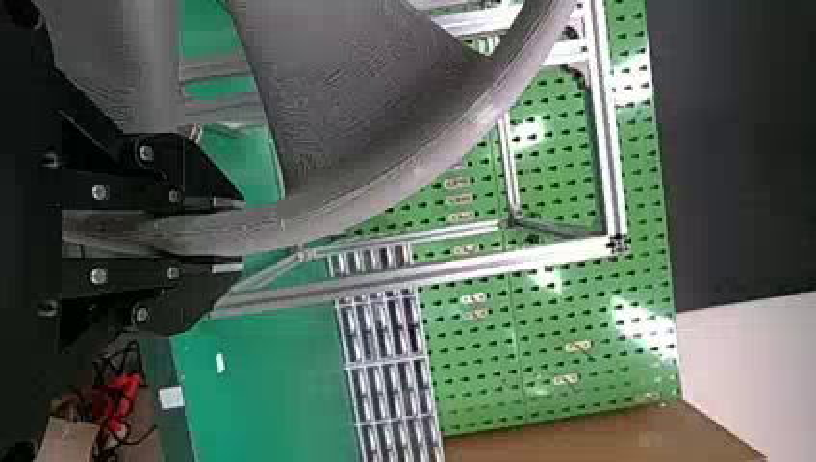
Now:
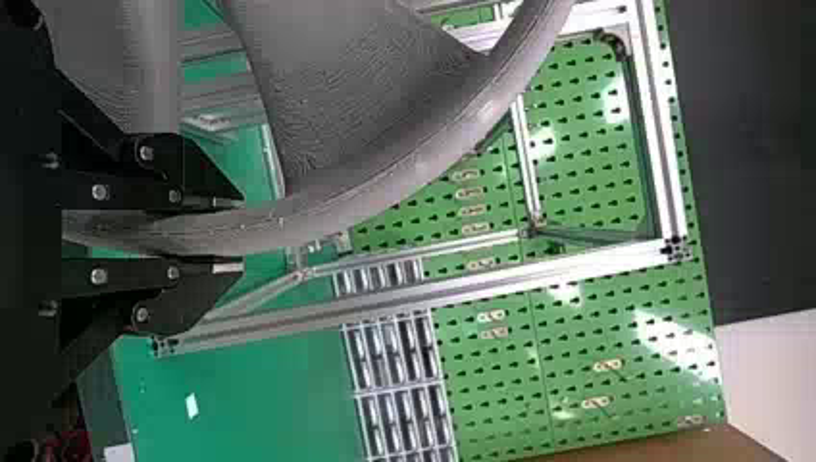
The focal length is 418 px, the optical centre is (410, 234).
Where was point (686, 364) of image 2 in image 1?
[648, 346]
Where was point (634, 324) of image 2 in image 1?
[603, 309]
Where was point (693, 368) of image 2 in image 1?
[655, 350]
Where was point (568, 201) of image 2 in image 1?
[548, 193]
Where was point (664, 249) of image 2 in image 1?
[609, 244]
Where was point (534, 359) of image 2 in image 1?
[511, 338]
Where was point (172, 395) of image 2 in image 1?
[207, 353]
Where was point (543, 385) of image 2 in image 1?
[519, 363]
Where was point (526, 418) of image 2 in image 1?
[502, 392]
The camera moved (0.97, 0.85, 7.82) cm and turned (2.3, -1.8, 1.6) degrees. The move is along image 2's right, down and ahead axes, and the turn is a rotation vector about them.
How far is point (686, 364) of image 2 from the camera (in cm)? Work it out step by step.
Same point in image 1: (648, 346)
Lens distortion: small
Corrected for the turn = (648, 346) rotated by (-2.3, 1.8, -1.6) degrees = (672, 359)
Disparity in x = 672 - 686 = -14 px
Pixels from centre = 672 - 410 = 262 px
Depth = (focal length × move right - pixels from centre × move ahead) / disparity = (418 × 0.97 - 262 × 7.82) / (-14) = (405.46 - 2048.84) / (-14) = -1643.38 / (-14) = 117.4 cm
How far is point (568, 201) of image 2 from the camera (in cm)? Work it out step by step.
Same point in image 1: (548, 193)
Lens distortion: small
Corrected for the turn = (548, 193) rotated by (-2.3, 1.8, -1.6) degrees = (561, 205)
Disparity in x = 561 - 568 = -7 px, too small to triangulate
Estimated depth ≈ 115.6 cm
